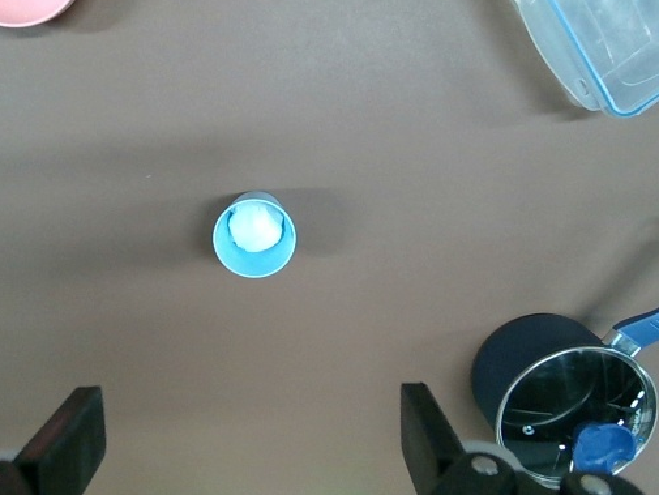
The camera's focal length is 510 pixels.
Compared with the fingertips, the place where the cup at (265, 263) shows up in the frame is higher.
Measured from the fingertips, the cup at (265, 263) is 13 inches away.
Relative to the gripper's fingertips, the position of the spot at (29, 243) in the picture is higher.
